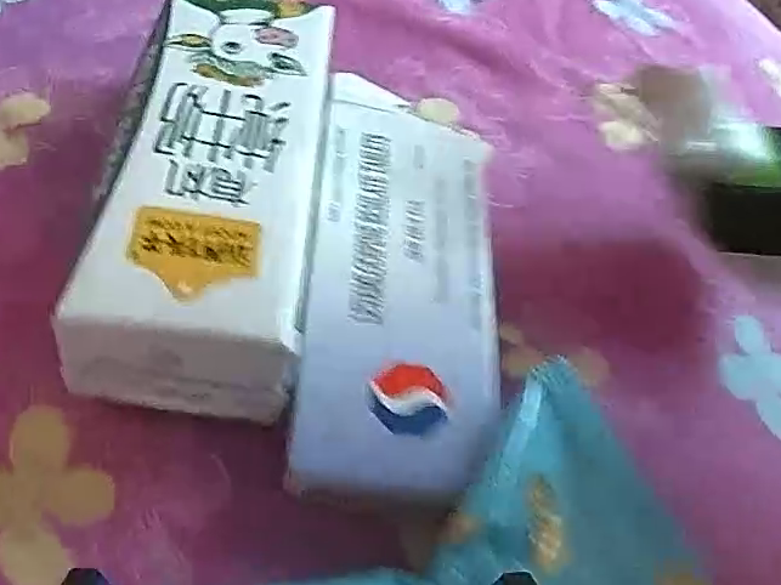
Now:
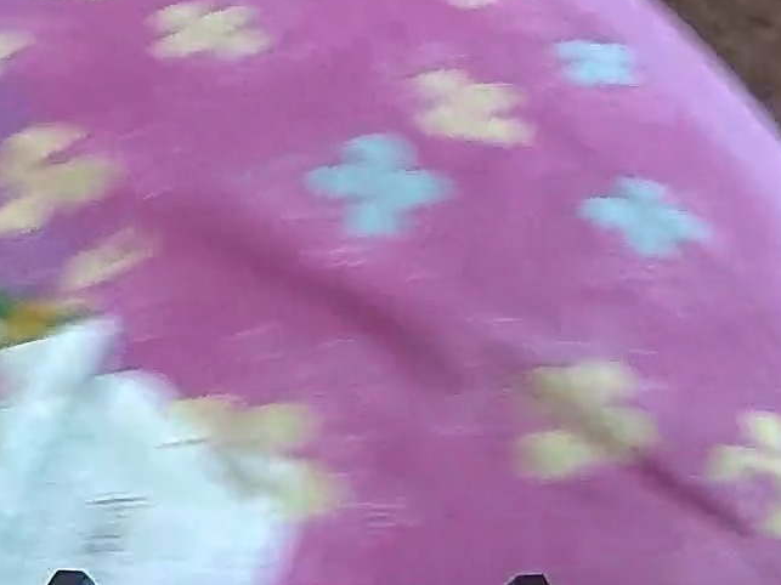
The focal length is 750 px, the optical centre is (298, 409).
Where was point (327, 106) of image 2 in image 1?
out of view
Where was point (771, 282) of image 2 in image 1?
[733, 56]
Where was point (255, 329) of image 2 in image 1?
[405, 59]
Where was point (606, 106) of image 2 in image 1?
out of view
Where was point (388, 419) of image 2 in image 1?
[511, 109]
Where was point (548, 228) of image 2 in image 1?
[574, 14]
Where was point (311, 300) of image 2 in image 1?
[436, 45]
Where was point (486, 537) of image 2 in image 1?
[597, 176]
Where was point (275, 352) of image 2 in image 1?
[424, 72]
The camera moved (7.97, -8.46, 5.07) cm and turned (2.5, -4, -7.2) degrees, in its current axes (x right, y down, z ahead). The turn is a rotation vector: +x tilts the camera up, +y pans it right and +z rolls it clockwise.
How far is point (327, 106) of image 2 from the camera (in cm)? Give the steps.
In image 1: out of view, so can't triangulate
Depth ≈ 23.4 cm
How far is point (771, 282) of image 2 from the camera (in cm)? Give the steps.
In image 1: (733, 56)
Lens distortion: too large to triangulate
Depth ≈ 23.3 cm
